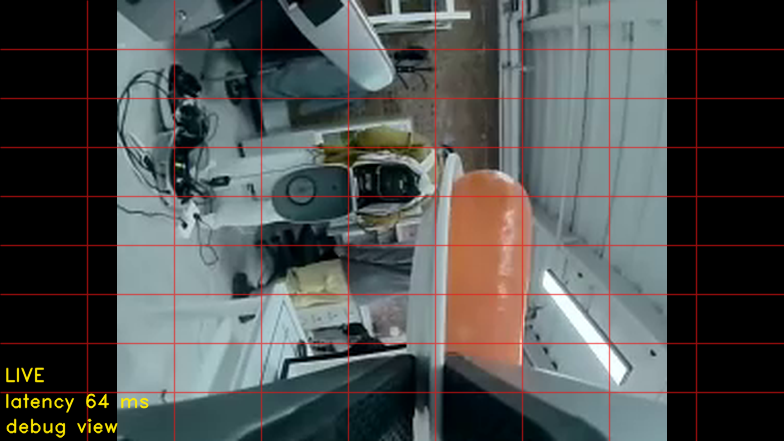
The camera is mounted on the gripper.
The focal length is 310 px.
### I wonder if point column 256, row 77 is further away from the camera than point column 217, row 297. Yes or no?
Yes.

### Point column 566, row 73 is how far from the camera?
Approx. 2.27 m.

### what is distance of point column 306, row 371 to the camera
Approx. 0.78 m.

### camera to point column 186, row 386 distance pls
Approx. 1.35 m.

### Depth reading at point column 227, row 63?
Approx. 2.12 m.

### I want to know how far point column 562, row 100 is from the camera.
Approx. 2.41 m.

